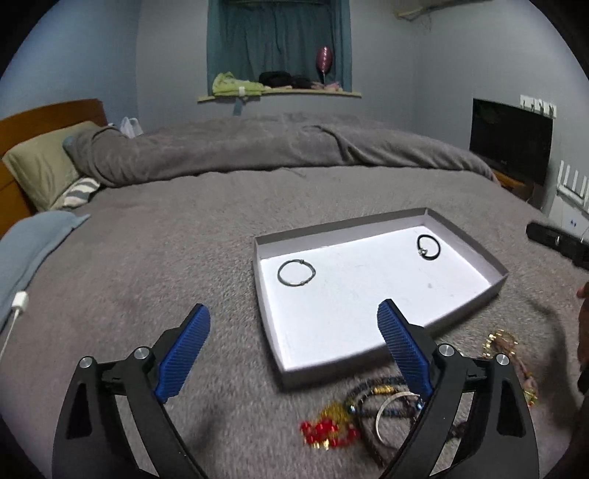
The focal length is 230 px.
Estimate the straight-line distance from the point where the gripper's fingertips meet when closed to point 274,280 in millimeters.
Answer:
143

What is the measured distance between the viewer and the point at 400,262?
0.282 metres

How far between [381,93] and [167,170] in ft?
7.508

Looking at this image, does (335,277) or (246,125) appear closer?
(335,277)

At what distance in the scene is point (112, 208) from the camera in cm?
49.4

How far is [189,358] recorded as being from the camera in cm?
8.4

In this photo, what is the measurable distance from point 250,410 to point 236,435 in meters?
0.026

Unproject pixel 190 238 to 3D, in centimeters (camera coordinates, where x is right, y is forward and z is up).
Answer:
(-17.5, 35.5, 1.0)

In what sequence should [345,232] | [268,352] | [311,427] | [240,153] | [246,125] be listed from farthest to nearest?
[246,125] → [240,153] → [345,232] → [268,352] → [311,427]

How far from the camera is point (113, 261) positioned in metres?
0.303

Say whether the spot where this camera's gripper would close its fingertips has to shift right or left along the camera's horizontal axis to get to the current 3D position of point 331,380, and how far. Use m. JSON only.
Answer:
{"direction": "right", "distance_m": 0.031}

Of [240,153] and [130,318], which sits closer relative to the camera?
[130,318]

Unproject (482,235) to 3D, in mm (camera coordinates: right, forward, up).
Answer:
(361, 326, 17)

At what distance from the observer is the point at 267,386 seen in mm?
161

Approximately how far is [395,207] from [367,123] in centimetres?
94.3

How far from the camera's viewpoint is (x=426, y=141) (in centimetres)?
70.9

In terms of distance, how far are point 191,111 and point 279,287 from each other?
86.80 inches

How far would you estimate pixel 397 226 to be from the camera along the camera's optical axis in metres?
0.341

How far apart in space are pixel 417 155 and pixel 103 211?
1043 mm

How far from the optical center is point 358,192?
1.634ft

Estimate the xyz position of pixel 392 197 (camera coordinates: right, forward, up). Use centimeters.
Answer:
(22.0, 46.9, 10.4)

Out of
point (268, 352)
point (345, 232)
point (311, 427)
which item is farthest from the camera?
point (345, 232)

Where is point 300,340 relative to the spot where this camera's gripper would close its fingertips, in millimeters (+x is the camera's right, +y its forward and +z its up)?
(5, 69, -55)

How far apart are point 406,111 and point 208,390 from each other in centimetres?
280.9

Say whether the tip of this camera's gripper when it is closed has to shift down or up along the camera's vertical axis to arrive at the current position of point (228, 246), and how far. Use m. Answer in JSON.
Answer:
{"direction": "up", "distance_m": 0.031}

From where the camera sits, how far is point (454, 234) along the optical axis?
28.9 cm
